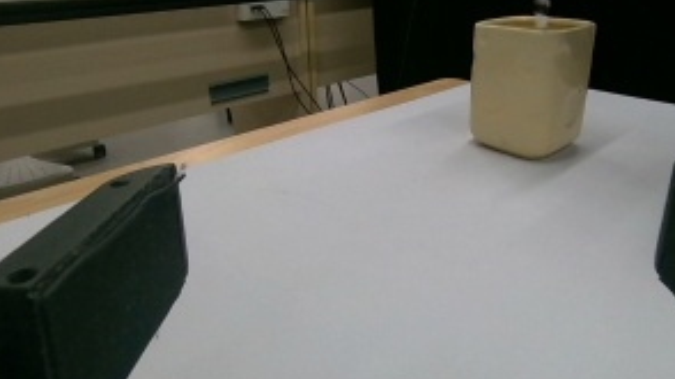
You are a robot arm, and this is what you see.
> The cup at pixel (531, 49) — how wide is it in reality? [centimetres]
9.6 cm
